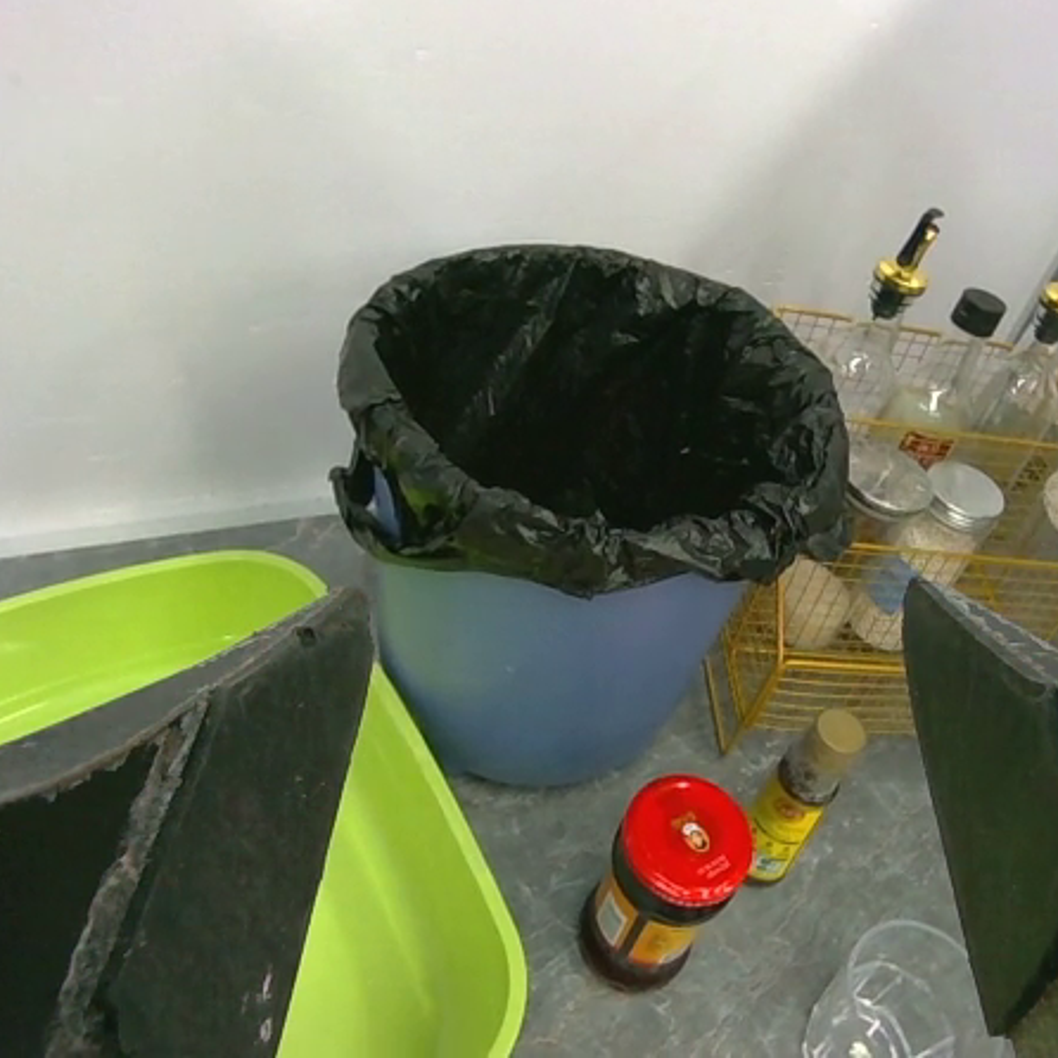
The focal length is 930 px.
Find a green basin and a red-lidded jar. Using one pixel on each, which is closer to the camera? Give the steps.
Green basin: pixel (413, 969), depth: about 50.3 cm
Red-lidded jar: pixel (684, 845), depth: about 45.1 cm
Depths: 45.1 < 50.3
Closer: red-lidded jar
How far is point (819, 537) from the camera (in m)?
0.450
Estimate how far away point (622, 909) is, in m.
0.473
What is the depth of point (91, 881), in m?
0.076
